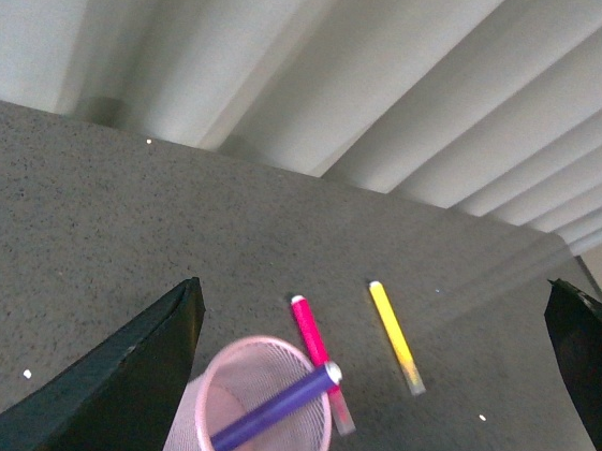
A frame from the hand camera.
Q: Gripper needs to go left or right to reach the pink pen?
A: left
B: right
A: A: left
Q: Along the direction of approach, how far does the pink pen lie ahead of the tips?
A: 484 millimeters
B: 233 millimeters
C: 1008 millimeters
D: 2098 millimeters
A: B: 233 millimeters
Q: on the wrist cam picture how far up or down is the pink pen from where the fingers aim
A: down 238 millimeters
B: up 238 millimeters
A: A: down 238 millimeters
